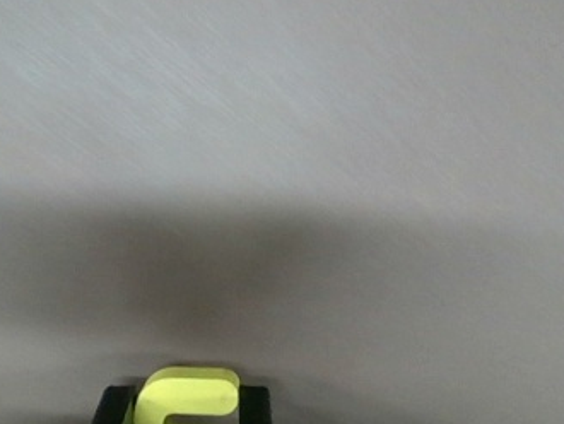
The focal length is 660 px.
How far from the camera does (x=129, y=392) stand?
157 millimetres

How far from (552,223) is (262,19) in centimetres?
9.3

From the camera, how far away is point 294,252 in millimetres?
172

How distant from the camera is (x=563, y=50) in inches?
6.97

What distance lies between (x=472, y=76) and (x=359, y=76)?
0.030 meters

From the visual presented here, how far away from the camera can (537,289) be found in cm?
18.1

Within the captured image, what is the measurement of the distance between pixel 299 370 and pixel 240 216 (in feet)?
0.140

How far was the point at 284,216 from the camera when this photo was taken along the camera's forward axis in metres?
0.171

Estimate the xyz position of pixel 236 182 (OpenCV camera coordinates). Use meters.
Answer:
(-0.012, -0.008, 0.168)

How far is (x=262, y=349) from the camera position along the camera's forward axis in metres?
0.172

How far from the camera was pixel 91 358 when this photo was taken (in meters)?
0.167

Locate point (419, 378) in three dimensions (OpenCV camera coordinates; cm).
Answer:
(3.5, 4.3, 17.8)

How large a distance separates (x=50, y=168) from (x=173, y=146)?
31 millimetres

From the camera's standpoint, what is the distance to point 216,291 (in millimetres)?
170

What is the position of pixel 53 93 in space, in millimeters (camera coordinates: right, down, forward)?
(-57, -30, 161)

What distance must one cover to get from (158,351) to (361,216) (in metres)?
0.062

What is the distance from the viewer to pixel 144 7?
0.162 metres

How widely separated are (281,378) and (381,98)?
7.7cm
